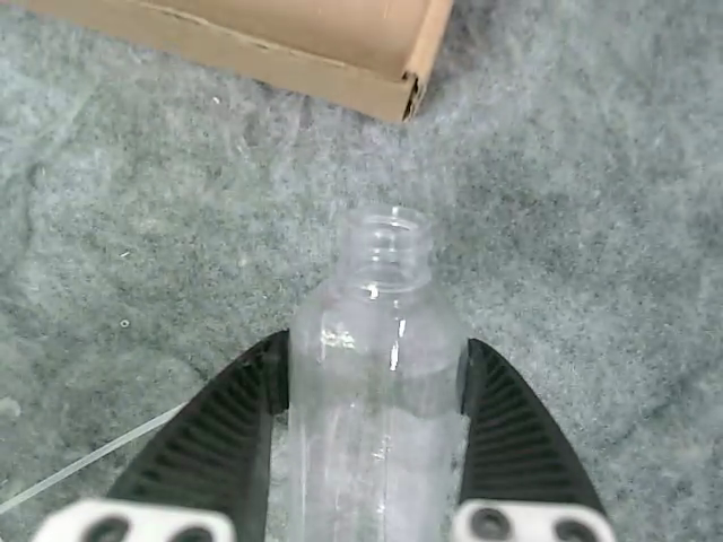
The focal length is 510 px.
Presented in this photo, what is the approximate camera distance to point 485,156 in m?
0.17

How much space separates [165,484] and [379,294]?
0.07m

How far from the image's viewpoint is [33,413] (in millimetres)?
183

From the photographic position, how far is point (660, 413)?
0.603 ft

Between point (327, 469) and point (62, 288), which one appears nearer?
point (327, 469)

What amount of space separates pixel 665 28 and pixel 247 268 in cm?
16.0

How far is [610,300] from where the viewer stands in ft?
0.59

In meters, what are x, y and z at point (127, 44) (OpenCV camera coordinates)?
(-0.081, -0.075, 0.169)

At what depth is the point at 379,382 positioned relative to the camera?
0.442ft

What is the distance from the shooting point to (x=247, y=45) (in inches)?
4.67

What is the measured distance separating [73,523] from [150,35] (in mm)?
130

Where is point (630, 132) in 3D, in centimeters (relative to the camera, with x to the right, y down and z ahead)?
(8.6, -4.6, 17.0)

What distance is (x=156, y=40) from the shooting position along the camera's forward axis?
5.91 inches

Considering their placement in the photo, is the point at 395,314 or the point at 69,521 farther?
the point at 395,314

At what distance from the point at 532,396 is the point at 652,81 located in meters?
0.12

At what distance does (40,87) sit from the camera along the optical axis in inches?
6.72

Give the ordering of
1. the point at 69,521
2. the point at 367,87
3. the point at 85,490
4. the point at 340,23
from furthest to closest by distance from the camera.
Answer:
the point at 85,490 → the point at 340,23 → the point at 367,87 → the point at 69,521

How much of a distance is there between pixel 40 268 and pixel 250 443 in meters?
0.13

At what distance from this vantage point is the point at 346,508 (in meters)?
0.15

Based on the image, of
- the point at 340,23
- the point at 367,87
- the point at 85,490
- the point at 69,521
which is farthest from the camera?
the point at 85,490

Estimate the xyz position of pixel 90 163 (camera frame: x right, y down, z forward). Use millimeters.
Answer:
(-96, -37, 173)

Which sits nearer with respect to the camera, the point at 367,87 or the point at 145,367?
the point at 367,87

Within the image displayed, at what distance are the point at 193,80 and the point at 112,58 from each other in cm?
2.8
